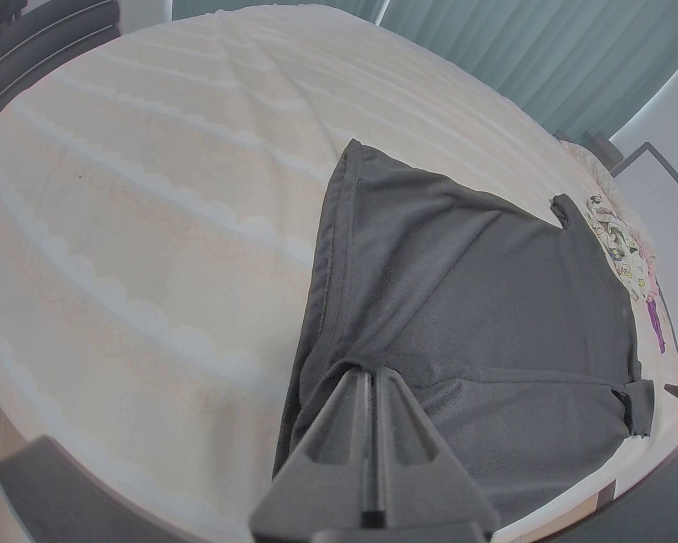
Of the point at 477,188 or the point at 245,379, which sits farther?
the point at 477,188

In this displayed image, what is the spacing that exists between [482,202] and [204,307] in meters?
0.269

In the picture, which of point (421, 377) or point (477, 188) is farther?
point (477, 188)

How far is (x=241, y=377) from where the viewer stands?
0.112m

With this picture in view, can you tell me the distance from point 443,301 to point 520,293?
0.105 meters

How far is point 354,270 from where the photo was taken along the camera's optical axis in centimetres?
14.7

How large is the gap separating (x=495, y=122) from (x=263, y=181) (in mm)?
622

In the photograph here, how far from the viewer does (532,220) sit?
260mm

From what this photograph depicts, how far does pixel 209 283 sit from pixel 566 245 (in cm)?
45.3

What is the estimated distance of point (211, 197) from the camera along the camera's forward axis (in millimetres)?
150

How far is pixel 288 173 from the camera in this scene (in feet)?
0.584

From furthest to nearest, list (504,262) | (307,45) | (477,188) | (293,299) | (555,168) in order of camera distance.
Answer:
(555,168) > (307,45) > (477,188) > (504,262) > (293,299)

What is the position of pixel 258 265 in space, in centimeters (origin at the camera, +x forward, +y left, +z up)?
(14.0, 4.8, 0.3)

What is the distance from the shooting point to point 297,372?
0.387 ft

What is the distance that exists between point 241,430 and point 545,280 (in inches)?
12.31

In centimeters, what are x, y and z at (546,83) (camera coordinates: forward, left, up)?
(83.0, -124.7, 114.8)

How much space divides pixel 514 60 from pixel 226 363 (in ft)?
5.877

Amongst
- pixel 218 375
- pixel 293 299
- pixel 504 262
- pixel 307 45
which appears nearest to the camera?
pixel 218 375

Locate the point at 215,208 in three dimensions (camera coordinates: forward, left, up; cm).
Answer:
(14.8, 8.3, 4.0)

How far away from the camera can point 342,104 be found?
0.253 metres

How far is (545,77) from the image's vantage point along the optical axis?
803mm

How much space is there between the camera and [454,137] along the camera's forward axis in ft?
1.002

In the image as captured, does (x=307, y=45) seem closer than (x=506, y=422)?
No
